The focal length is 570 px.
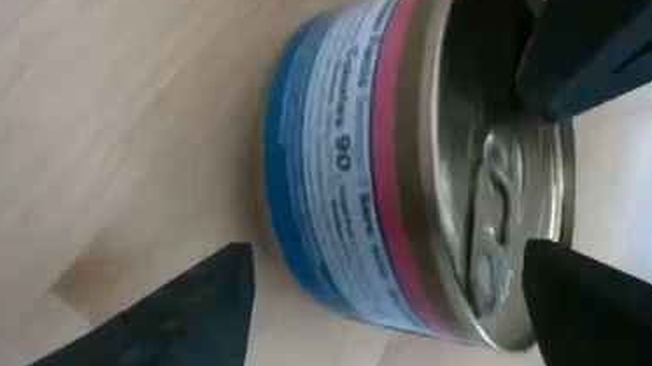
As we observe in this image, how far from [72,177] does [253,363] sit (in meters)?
0.063

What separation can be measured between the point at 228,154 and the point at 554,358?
0.077m

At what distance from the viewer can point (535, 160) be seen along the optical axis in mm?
143

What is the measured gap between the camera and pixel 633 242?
13.12 inches

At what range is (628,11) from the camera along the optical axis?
129 mm

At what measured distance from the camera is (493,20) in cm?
12.7

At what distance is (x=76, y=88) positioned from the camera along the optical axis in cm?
10.3

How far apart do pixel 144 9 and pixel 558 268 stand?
0.090 metres

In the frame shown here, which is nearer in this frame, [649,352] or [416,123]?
[649,352]

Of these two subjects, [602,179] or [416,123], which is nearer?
[416,123]

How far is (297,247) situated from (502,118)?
0.055 metres

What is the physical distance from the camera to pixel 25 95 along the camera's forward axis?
0.320 ft

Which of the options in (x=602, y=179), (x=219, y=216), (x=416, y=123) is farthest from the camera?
(x=602, y=179)

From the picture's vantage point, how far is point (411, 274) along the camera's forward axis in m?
0.111

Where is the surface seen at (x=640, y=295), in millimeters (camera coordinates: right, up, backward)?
(45, -16, -81)

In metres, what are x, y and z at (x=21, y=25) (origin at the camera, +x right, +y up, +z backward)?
(-0.052, 0.027, -0.096)

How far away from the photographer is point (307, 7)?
0.465 ft

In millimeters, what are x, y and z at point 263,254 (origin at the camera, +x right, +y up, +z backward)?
(-15, -17, -137)

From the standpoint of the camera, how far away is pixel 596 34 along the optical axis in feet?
0.429

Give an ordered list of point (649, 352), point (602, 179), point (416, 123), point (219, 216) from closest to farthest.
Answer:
point (649, 352), point (416, 123), point (219, 216), point (602, 179)

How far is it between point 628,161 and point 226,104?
0.270 meters

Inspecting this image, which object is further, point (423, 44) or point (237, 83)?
point (237, 83)

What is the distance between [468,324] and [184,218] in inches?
2.45
